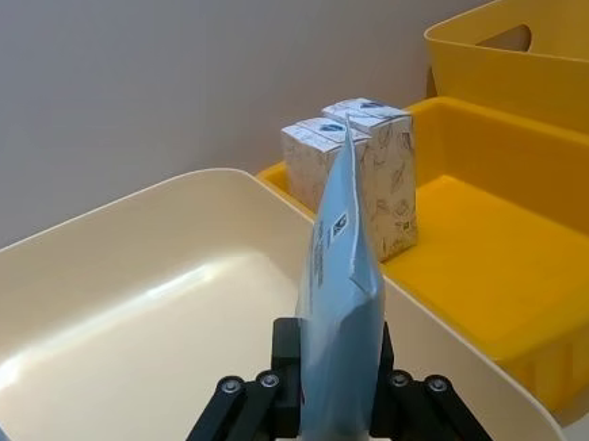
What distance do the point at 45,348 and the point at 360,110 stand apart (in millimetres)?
276

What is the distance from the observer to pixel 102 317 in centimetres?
39.4

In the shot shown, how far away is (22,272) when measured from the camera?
1.211 ft

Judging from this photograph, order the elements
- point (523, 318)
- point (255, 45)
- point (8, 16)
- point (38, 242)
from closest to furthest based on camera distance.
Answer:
point (523, 318) < point (8, 16) < point (38, 242) < point (255, 45)

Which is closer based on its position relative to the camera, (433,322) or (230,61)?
(433,322)

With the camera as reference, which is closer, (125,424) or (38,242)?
(125,424)

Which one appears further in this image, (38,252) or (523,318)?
(38,252)

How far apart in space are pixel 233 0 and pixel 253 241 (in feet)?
0.565

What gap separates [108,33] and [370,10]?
0.199m

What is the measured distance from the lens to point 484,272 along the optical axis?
1.131ft

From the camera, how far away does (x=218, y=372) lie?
12.81 inches

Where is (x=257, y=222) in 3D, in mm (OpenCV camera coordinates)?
(-26, 2, 388)

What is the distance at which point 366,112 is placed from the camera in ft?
1.138

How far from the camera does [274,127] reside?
0.423 metres

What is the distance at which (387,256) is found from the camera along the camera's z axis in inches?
14.57

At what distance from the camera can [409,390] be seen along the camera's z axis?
0.148 m

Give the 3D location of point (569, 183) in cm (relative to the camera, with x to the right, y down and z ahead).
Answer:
(18.0, -2.4, 34.3)

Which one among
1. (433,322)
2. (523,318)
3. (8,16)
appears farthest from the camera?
(8,16)

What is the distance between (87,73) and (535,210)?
0.324 meters

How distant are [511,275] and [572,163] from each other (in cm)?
8.1

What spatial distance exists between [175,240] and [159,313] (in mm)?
56

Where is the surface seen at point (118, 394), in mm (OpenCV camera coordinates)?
(-109, 108, 330)

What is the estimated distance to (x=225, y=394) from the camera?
14.9 cm
